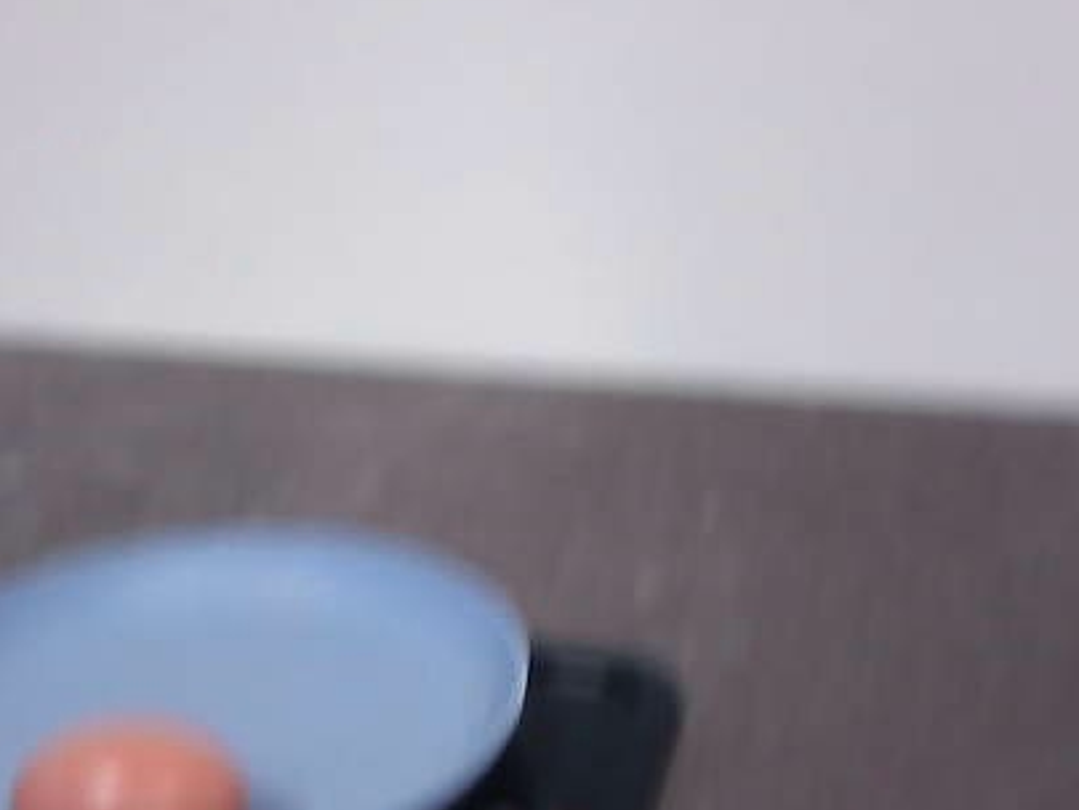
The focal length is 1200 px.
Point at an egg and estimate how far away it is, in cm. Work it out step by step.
Location: (118, 795)
Edge pixels: (14, 804), (242, 785)
Size in the image = √((242 − 14)² + (804 − 785)²) = 229 px
True size ≈ 5.5 cm
Depth = focal length × true size / size in the image = 1200 × 5.5 / 229 = 28.8 cm
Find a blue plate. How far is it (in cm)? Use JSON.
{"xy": [355, 662], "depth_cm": 41.3}
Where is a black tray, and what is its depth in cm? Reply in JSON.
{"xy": [598, 728], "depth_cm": 39.1}
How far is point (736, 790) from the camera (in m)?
0.369
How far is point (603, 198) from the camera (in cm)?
70.0
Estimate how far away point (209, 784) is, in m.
0.305
